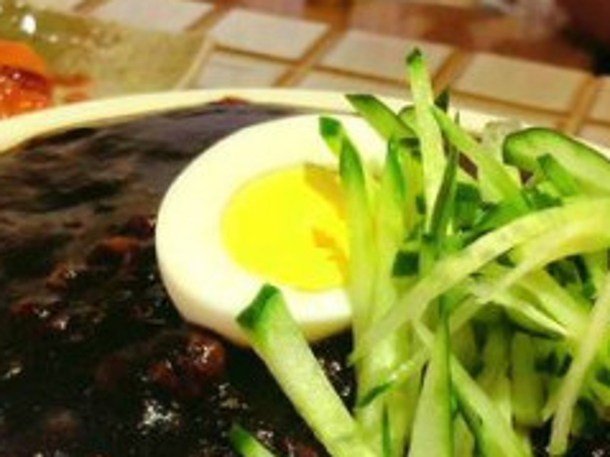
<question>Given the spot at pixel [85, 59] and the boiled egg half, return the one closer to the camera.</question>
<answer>Pretty sure it's the boiled egg half.</answer>
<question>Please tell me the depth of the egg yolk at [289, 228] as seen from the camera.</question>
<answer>The camera is 15.0 inches from the egg yolk at [289, 228].</answer>
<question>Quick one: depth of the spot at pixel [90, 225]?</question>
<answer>About 15.2 inches.</answer>
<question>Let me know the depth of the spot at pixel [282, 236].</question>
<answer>It's about 15.0 inches away.</answer>
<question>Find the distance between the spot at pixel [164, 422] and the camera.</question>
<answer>It's 13.4 inches away.</answer>
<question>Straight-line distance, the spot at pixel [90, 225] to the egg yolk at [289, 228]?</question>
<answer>About 1.6 inches apart.</answer>
